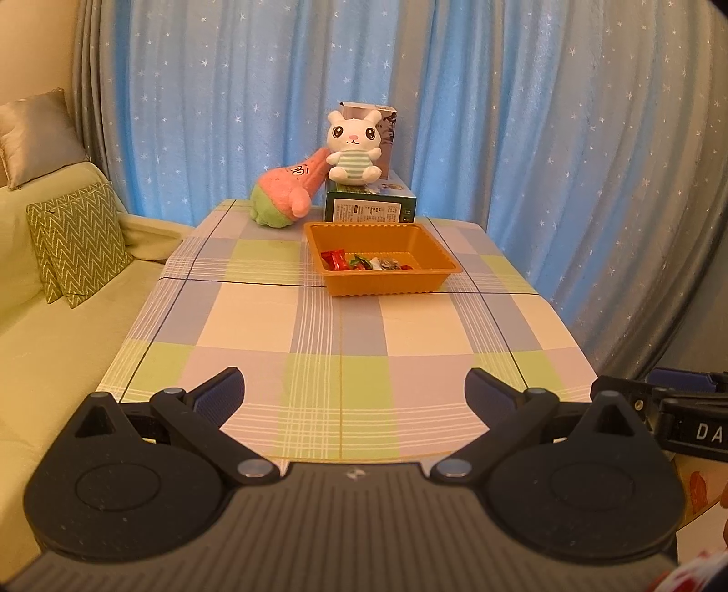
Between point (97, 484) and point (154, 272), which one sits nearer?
point (97, 484)

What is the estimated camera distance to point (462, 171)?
102.3 centimetres

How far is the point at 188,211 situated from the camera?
1.331 m

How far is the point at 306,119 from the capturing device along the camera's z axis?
3.373 feet

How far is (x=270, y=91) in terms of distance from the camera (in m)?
0.947

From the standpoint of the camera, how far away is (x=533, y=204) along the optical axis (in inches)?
39.62

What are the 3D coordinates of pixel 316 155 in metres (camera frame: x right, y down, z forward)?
(-0.100, -0.346, 0.840)

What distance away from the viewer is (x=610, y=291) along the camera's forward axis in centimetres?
106.6

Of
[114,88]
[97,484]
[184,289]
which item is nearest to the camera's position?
[97,484]

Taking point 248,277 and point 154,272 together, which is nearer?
point 248,277

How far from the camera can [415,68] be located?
2.626ft

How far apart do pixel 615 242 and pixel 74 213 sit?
2.010m

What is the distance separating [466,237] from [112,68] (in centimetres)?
157.5

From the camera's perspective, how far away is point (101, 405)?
0.071 metres

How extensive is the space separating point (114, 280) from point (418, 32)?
136.5 cm

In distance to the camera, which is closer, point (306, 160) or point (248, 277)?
point (248, 277)

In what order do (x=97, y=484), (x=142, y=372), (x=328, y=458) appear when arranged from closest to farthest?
(x=97, y=484), (x=328, y=458), (x=142, y=372)

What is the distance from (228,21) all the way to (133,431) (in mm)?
1296

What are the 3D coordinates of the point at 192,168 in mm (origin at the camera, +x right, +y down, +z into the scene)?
(-655, -481, 1204)

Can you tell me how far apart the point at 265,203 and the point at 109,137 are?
1.048 m

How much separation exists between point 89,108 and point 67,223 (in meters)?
0.629

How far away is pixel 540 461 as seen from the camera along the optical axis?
0.056 m

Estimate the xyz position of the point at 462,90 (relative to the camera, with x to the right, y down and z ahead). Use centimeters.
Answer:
(33.5, -61.5, 89.6)
